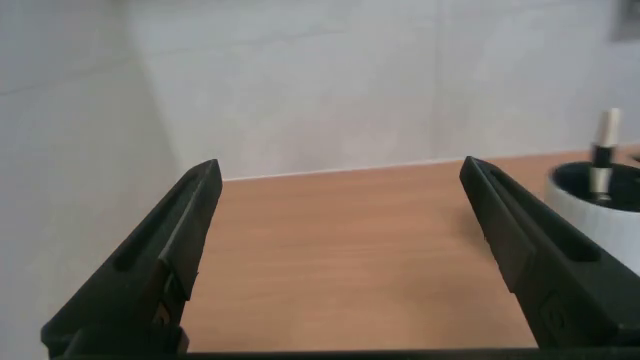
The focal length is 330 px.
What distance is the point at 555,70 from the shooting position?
2.908 feet

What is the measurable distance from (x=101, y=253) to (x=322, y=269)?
46.6 cm

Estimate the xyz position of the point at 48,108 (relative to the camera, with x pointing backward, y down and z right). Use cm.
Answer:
(-57.7, -13.8, -49.1)

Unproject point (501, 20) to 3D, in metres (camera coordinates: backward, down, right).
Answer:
(-0.825, -0.421, 0.464)

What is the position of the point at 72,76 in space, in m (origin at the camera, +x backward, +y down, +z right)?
(-0.631, -0.213, -0.489)

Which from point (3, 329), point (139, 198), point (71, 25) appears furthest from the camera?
point (139, 198)

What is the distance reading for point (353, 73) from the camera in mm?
890

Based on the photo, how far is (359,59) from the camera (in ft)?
2.864

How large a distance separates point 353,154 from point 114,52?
675mm

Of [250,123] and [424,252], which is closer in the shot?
[424,252]

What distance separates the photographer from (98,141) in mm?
689

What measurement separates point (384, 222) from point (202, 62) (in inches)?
25.18

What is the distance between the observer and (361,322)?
52.2cm

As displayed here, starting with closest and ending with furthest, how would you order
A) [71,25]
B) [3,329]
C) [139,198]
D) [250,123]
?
[3,329]
[71,25]
[139,198]
[250,123]

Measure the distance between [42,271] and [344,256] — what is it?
0.537 meters

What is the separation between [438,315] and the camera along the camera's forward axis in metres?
0.518

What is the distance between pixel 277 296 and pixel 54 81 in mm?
571

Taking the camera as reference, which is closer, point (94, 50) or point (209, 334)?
point (209, 334)

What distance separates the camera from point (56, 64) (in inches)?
23.57

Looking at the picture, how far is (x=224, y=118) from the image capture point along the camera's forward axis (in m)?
0.952

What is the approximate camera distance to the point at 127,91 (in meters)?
0.790

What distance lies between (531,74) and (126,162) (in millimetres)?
1085
